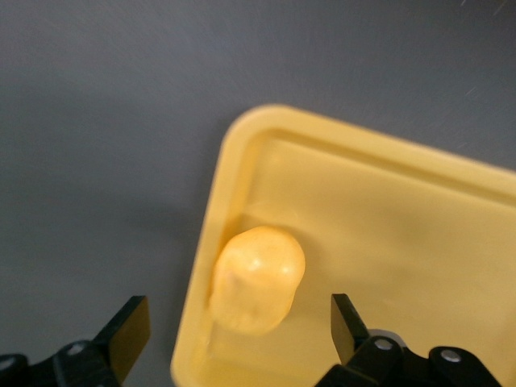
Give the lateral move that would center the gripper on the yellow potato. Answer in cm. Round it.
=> right by 1
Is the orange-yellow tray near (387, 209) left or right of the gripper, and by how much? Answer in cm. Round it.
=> right by 11
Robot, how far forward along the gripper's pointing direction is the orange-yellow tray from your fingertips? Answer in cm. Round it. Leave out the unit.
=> 8
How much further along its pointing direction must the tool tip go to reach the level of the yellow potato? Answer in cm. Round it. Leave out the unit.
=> 4
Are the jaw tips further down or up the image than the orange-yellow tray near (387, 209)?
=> down
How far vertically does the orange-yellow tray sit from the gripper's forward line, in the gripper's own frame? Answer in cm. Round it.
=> up by 5
